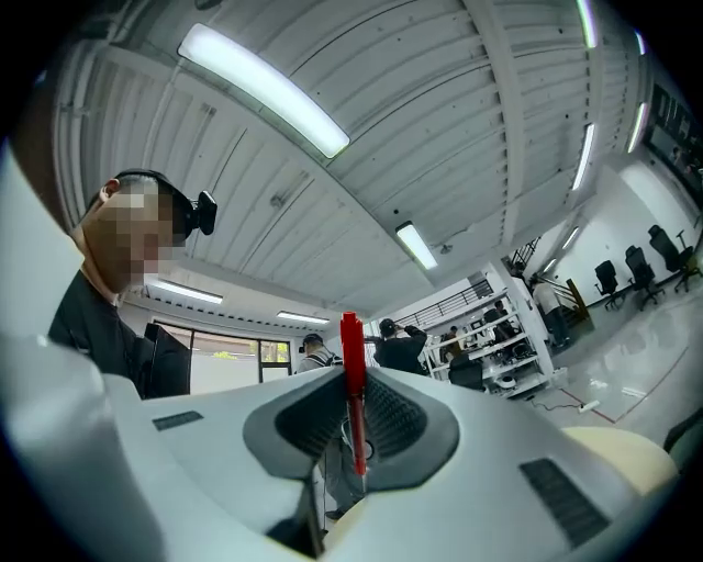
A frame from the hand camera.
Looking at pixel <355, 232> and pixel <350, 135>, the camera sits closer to pixel <350, 135>.
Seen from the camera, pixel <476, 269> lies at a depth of 3.11 metres.
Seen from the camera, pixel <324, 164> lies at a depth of 1.25 metres.
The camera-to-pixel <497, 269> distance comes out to 2.81 metres.
